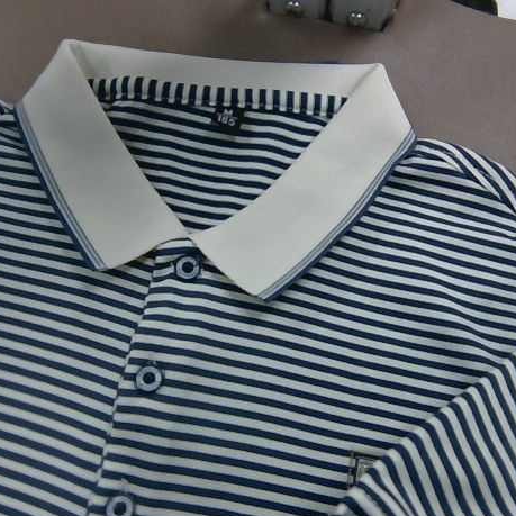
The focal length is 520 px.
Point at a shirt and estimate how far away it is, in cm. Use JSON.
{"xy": [238, 309], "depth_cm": 22.4}
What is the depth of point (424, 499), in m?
0.191
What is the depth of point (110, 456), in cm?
20.2
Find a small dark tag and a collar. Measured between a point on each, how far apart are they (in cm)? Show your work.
Small dark tag: pixel (228, 118), depth: about 24.9 cm
Collar: pixel (116, 218), depth: about 23.3 cm
Gap in the image plane: about 6.9 cm
Depth gap = 24.9 - 23.3 = 1.6 cm
Total distance = sqrt(gap in the image plane^2 + depth gap^2) = sqrt(6.9^2 + 1.6^2) = 7.1 cm
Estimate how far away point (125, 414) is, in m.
0.206
